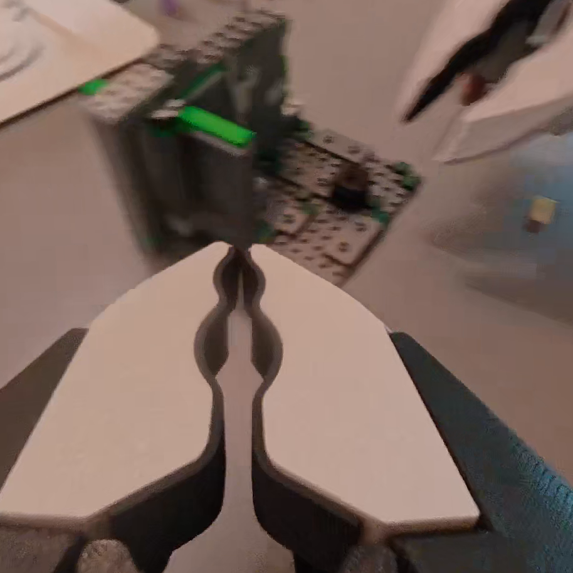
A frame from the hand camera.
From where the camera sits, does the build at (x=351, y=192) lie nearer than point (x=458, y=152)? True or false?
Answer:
false
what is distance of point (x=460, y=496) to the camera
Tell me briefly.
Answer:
Point (x=460, y=496) sits about 69 mm away.
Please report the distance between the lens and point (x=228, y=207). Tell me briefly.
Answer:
I'd estimate 222 mm.
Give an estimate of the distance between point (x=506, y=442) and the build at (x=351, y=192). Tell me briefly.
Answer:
Straight line: 190 mm.
